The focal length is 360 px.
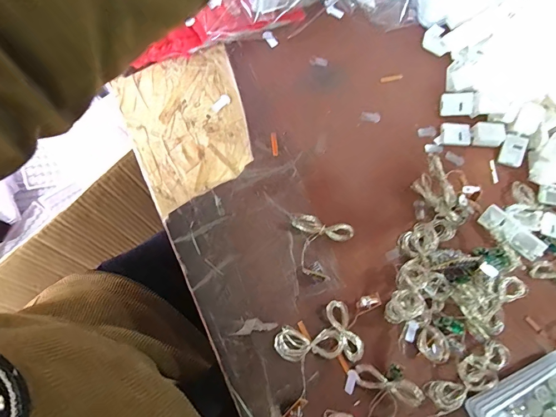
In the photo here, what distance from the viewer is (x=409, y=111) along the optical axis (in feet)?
1.100

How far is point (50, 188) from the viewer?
63.0 cm

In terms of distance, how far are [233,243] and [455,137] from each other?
0.225 m

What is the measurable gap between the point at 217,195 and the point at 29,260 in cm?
36.8

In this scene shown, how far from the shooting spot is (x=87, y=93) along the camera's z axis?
237mm

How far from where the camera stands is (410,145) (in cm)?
32.7

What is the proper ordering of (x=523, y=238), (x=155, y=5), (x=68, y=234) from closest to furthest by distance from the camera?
1. (x=155, y=5)
2. (x=523, y=238)
3. (x=68, y=234)

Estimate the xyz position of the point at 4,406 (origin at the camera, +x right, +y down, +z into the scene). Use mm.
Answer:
(-100, 72, 130)

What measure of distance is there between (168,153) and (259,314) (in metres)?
0.159

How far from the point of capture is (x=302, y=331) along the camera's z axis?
28.6 centimetres

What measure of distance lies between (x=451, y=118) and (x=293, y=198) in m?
0.167

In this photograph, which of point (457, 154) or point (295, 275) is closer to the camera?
point (295, 275)

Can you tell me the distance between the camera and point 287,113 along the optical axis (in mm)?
326

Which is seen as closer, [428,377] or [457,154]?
[428,377]

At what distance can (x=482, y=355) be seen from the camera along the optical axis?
28.7cm

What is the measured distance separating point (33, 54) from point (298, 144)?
0.655ft

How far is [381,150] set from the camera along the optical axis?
32.6 cm

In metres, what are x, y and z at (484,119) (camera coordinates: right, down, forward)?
(0.191, -0.083, 0.329)

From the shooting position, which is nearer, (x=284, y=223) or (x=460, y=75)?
(x=284, y=223)

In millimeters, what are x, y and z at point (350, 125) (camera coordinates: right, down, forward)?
(67, -76, 329)

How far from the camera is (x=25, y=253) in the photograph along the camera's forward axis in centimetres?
49.6

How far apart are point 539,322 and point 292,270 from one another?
0.704 ft

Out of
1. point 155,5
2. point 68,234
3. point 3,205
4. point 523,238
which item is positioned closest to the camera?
point 155,5
